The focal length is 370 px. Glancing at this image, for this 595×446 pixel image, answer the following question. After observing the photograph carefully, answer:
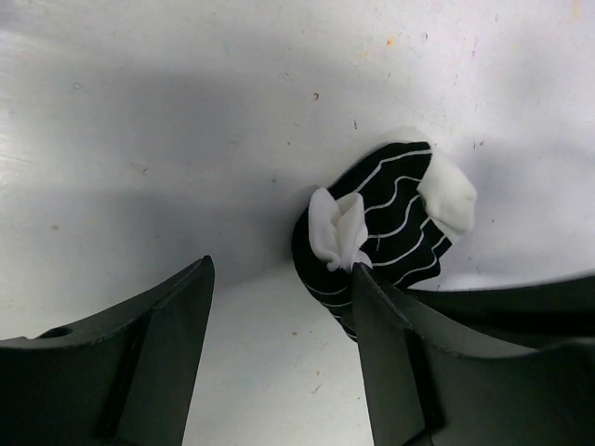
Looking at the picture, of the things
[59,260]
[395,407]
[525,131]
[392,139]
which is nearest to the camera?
[395,407]

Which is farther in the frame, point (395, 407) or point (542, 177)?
point (542, 177)

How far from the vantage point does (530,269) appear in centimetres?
32.0

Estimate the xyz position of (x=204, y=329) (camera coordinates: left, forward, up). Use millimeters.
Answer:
(35, 136, -39)

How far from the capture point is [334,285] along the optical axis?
161mm

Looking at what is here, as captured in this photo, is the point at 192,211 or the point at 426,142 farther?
the point at 426,142

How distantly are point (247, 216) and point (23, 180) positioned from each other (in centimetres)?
8.1

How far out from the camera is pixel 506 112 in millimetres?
220

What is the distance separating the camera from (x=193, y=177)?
0.470 ft

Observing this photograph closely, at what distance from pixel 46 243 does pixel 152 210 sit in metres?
0.04

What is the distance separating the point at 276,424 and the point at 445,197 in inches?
6.78

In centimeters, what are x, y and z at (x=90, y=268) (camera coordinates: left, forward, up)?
(7.8, 13.7, -1.6)

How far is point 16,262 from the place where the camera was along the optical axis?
0.408 ft

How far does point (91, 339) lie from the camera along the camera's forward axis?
2.66 inches

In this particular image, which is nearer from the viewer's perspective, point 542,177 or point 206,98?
point 206,98

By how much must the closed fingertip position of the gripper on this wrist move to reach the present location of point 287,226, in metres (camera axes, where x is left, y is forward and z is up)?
(-0.002, 0.025, 0.017)

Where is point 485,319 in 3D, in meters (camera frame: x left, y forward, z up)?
(-0.084, 0.159, -0.041)

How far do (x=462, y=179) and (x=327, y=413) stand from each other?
0.591 ft

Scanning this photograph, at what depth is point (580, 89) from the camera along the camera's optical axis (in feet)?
0.82

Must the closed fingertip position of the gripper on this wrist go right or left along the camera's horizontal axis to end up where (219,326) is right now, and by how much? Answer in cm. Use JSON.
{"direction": "left", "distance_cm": 3.1}

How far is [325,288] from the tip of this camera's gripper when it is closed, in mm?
26

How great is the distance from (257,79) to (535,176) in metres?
0.23

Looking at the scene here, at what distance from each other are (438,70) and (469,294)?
0.11 m

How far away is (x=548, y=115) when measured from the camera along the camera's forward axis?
242mm

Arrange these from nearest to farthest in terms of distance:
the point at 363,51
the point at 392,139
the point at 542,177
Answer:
the point at 363,51, the point at 392,139, the point at 542,177

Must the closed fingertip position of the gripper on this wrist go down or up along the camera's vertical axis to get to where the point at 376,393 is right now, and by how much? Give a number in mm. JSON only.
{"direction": "down", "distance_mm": 31}

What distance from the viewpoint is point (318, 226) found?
0.16 m
